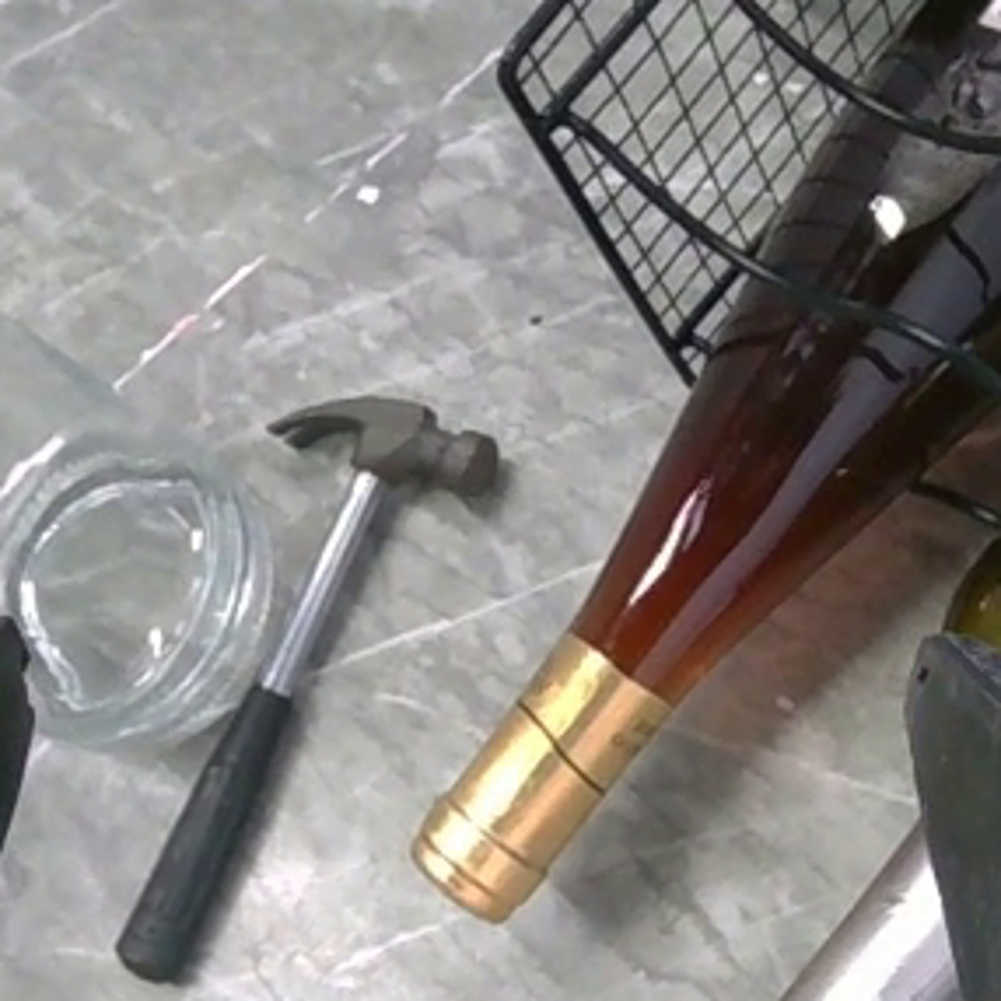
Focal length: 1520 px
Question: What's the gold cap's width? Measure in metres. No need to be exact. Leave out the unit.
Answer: 0.03

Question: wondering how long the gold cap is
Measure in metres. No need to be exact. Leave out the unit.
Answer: 0.06

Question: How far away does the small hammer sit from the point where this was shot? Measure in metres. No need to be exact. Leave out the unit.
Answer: 0.41

